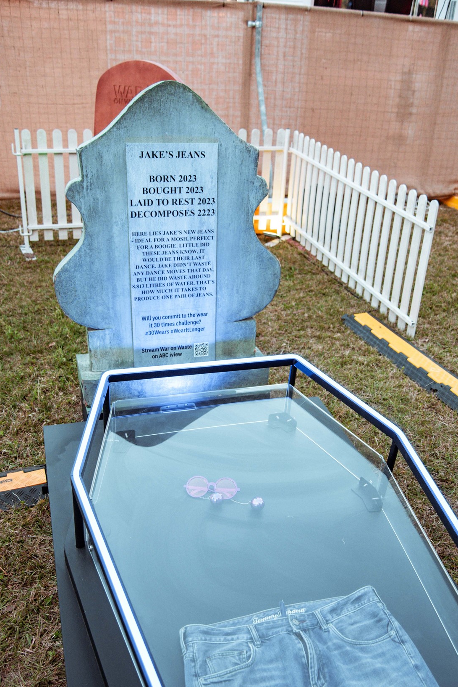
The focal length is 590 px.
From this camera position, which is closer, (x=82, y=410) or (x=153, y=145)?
(x=153, y=145)

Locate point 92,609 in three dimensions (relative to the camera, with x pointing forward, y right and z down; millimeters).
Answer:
(2157, -502, 974)

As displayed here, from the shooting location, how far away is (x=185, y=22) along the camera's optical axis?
25.3ft

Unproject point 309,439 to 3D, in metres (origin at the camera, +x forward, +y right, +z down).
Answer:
(2.76, 0.38, 0.45)

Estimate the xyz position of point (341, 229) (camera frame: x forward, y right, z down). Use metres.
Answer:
(6.04, 1.15, -1.15)

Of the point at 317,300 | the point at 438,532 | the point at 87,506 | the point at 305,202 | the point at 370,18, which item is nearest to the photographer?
the point at 87,506

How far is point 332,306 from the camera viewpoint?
18.4 ft

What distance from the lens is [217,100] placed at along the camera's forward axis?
8133mm

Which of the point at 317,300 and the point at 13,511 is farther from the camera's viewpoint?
the point at 317,300

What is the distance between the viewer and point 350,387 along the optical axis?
13.8 feet

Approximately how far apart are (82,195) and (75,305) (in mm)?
597

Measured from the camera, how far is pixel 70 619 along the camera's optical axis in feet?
7.18

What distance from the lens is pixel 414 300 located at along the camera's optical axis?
4.98 m

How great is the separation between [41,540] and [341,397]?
1.61 metres

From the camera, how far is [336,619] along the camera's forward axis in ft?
5.82

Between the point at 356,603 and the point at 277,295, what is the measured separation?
415 centimetres

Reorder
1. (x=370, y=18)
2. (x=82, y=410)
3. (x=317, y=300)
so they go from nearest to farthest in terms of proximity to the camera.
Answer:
(x=82, y=410)
(x=317, y=300)
(x=370, y=18)

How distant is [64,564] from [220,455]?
79 cm

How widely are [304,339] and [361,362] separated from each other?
555mm

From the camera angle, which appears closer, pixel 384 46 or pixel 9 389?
pixel 9 389

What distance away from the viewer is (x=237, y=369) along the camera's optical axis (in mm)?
3042

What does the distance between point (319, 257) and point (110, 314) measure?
3.75m

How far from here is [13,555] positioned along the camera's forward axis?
2790 mm
